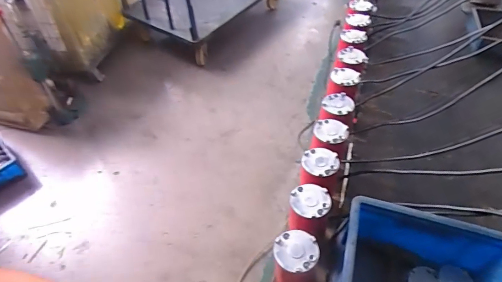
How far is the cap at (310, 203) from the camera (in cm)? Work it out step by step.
Edges: (289, 201), (332, 201)
Physical span ≈ 8.2 cm
Apparent span = 332 - 289 = 43 px
Focal length ≈ 330 px
Depth = focal length · physical span / apparent span = 330 · 8.2 / 43 = 62.9 cm
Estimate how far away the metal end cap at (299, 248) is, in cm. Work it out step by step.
Edges: (272, 251), (319, 251)
Physical span ≈ 8.1 cm
Apparent span = 319 - 272 = 47 px
Depth = focal length · physical span / apparent span = 330 · 8.1 / 47 = 56.9 cm
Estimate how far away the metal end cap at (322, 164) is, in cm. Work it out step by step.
Edges: (300, 162), (340, 162)
Physical span ≈ 8.4 cm
Apparent span = 340 - 300 = 40 px
Depth = focal length · physical span / apparent span = 330 · 8.4 / 40 = 69.3 cm
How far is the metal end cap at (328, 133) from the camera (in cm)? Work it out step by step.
Edges: (312, 131), (349, 131)
Physical span ≈ 8.4 cm
Apparent span = 349 - 312 = 37 px
Depth = focal length · physical span / apparent span = 330 · 8.4 / 37 = 74.9 cm
